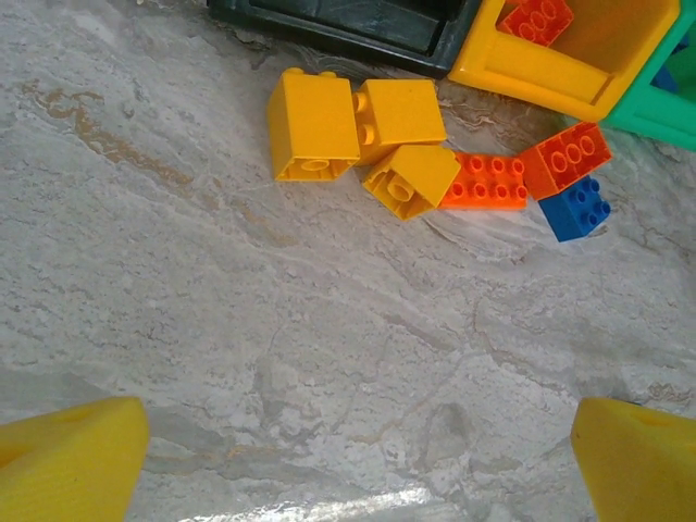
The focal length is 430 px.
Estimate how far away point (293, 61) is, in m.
0.22
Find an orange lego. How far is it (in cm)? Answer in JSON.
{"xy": [563, 158], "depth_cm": 26.3}
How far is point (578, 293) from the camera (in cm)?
28.0
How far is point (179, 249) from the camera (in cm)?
18.3
